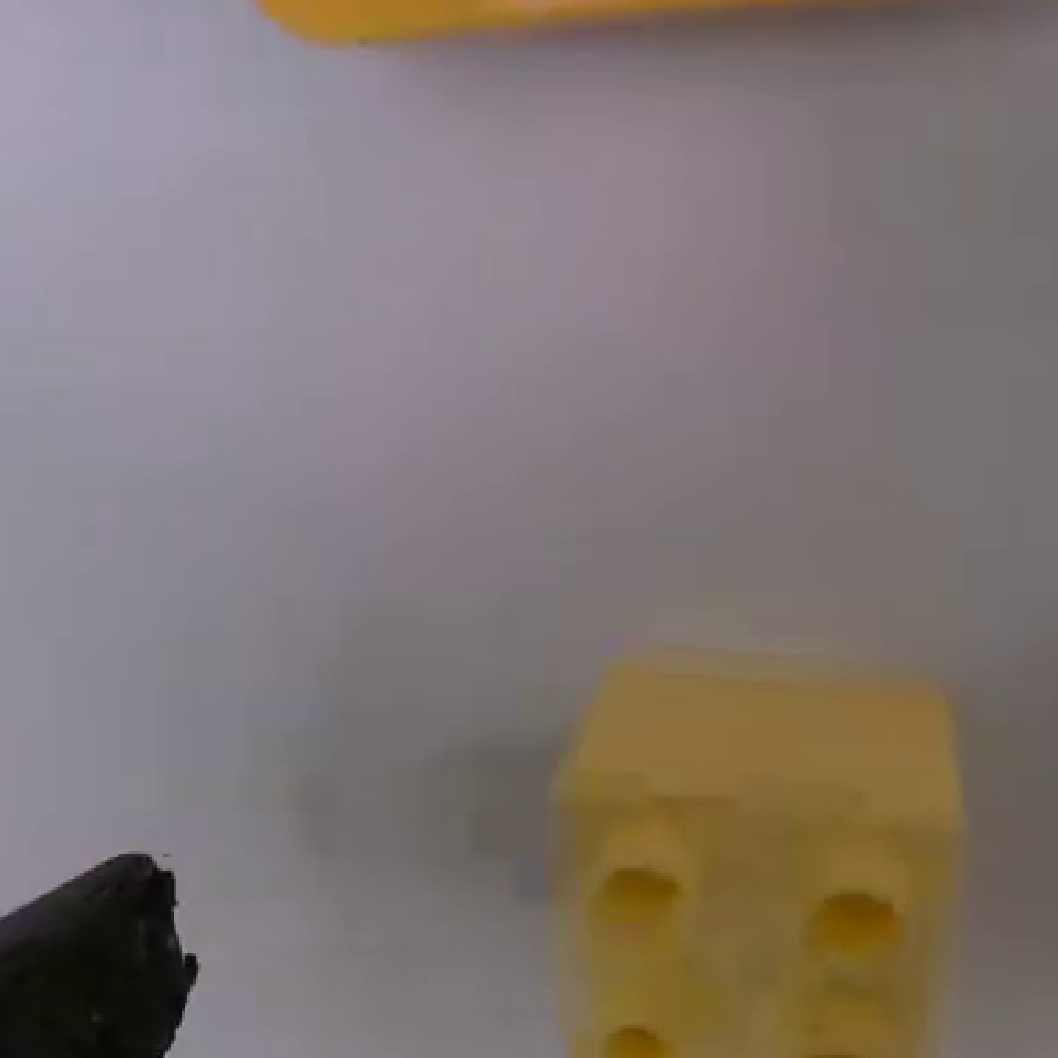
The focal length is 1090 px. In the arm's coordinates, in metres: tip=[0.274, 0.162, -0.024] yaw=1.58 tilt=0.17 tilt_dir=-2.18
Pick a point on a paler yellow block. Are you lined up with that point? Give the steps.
Paler yellow block: at (756, 808)
Going straight down, the gripper lands at: (702, 913)
Error right in the image ≈ 0.006 m
Error up in the image ≈ 0.017 m
Image right, in the arm's axes = (cos(yaw), sin(yaw)) = (cos(1.58), sin(1.58)) = (-0.009, 1.000)
Image up, in the arm's axes = (-sin(yaw), cos(yaw)) = (-1.000, -0.009)
Move = error right × image right + error up × image up = 0.006 × (-0.009, 1.000) + 0.017 × (-1.000, -0.009) = (-0.017, 0.006) m
New position = tip + move = (0.274, 0.162) + (-0.017, 0.006) = (0.257, 0.168) m
Length of the move = √((-0.017)² + 0.006²) = 0.018 m
Lined up (within 0.02 m)? 0.018 < 0.02, so yes
